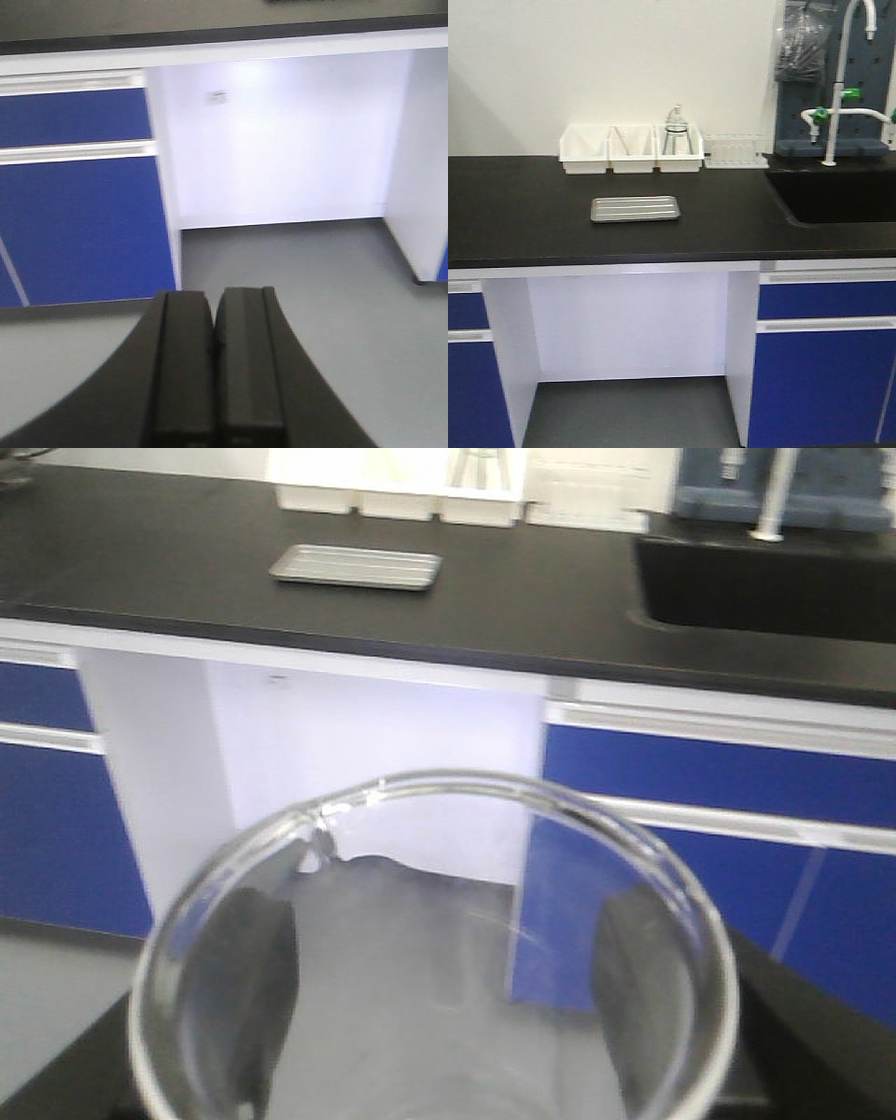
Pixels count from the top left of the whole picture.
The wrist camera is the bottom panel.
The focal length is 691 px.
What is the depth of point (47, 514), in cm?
126.1
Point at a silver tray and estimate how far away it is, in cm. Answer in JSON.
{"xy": [354, 566], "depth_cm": 107.6}
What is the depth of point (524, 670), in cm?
86.8
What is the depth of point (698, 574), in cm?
128.1
